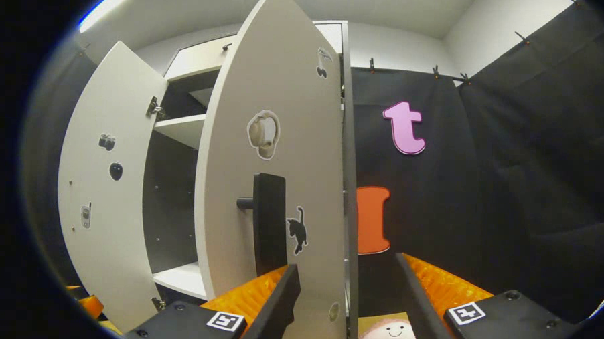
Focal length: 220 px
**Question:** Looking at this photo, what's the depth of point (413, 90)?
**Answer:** 88.6 cm

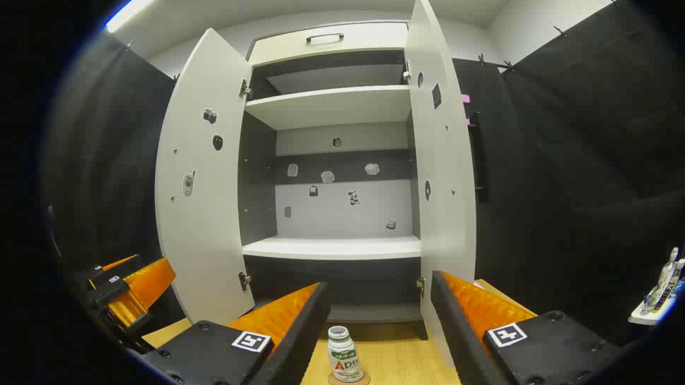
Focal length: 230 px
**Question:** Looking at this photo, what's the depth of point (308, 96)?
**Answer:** 55.5 cm

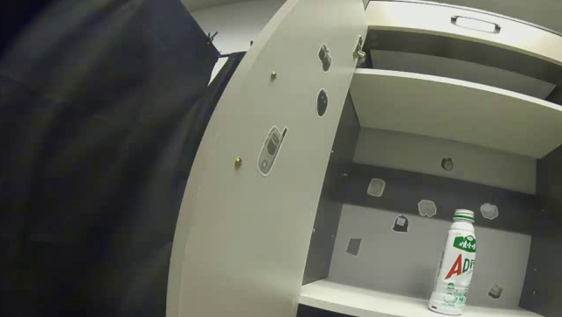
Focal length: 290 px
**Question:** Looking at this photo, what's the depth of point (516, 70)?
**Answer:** 45.5 cm

